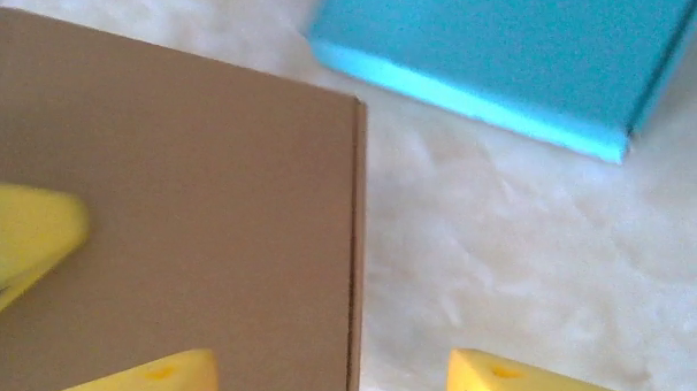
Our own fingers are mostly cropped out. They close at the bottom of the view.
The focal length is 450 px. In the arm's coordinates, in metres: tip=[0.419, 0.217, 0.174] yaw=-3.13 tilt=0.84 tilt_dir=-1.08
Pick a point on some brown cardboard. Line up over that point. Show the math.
Brown cardboard: pixel (217, 173)
Going straight down, the gripper lands at: (475, 342)
Error right in the image ≈ -0.074 m
Error up in the image ≈ 0.070 m
Image right, in the arm's axes = (cos(yaw), sin(yaw)) = (cos(-3.13), sin(-3.13)) = (-1.000, -0.012)
Image up, in the arm's axes = (-sin(yaw), cos(yaw)) = (0.012, -1.000)
Move = error right * image right + error up * image up = -0.074 * (-1.000, -0.012) + 0.070 * (0.012, -1.000) = (0.075, -0.069) m
Goal = tip + move = (0.419, 0.217) + (0.075, -0.069) = (0.494, 0.148) m
Distance to move = sqrt(0.075^2 + (-0.069)^2) = 0.102 m
Lined up before the move (within 0.02 m)? 0.102 >= 0.02, so no
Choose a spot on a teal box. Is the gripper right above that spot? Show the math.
Teal box: pixel (544, 30)
Going straight down, the gripper lands at: (475, 342)
Error right in the image ≈ 0.054 m
Error up in the image ≈ 0.150 m
Image right, in the arm's axes = (cos(yaw), sin(yaw)) = (cos(-3.13), sin(-3.13)) = (-1.000, -0.012)
Image up, in the arm's axes = (-sin(yaw), cos(yaw)) = (0.012, -1.000)
Move = error right * image right + error up * image up = 0.054 * (-1.000, -0.012) + 0.150 * (0.012, -1.000) = (-0.052, -0.151) m
Goal = tip + move = (0.419, 0.217) + (-0.052, -0.151) = (0.367, 0.066) m
Distance to move = sqrt((-0.052)^2 + (-0.151)^2) = 0.160 m
Lined up (within 0.02 m)? 0.160 >= 0.02, so no
